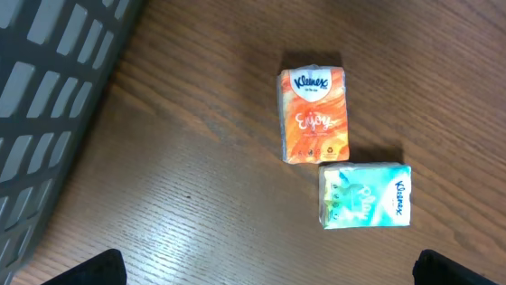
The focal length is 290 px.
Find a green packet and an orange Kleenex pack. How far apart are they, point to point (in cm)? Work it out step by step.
Green packet: pixel (364, 189), depth ≈ 23.6 cm
Orange Kleenex pack: pixel (312, 84), depth ≈ 22.9 cm
Offset in the image plane ≈ 9.3 cm
Depth offset = 23.6 - 22.9 = 0.7 cm
Straight-line distance = sqrt(offset in the image plane^2 + depth offset^2) = sqrt(9.3^2 + 0.7^2) = 9.3 cm
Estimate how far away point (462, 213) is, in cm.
28.0
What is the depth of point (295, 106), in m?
0.228
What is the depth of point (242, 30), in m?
0.247
